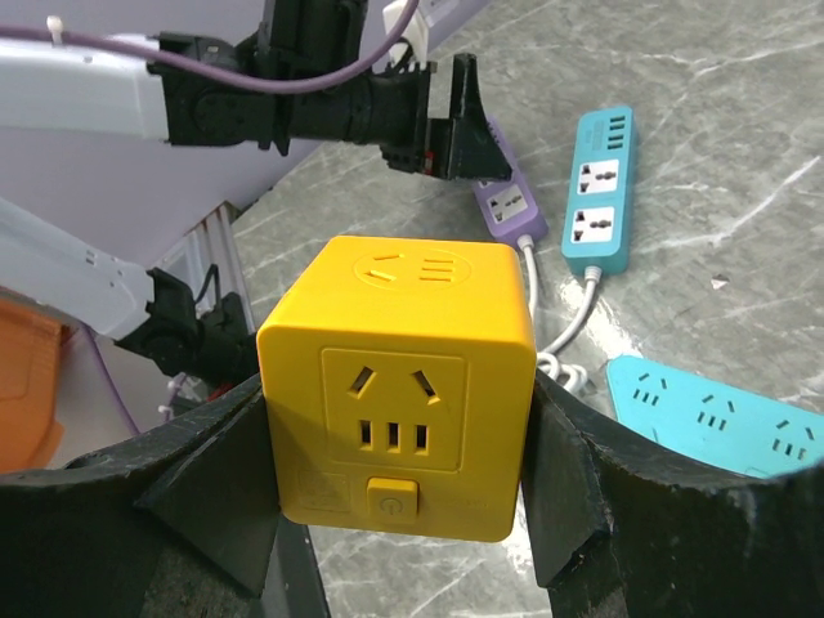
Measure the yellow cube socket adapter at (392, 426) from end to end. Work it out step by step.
True span ≈ 7.7 cm
Edges: (387, 530), (402, 240)
Span in the image = √((402 − 387)² + (530 − 240)²) = 290 px
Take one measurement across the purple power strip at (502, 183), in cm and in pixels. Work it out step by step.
True span ≈ 4.8 cm
Edges: (476, 196), (521, 175)
Span in the image = √((521 − 476)² + (196 − 175)²) = 50 px
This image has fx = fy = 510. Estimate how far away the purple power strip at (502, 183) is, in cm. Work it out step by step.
Distance from the camera = focal length × true span ÷ span in the image = 510 × 4.8 ÷ 50 = 49.0 cm
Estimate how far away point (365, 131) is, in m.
0.422
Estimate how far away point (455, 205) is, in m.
0.556
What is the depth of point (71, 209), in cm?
71.2
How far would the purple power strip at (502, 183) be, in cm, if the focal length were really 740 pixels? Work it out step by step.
Distance from the camera = focal length × true span ÷ span in the image = 740 × 4.8 ÷ 50 = 71.0 cm
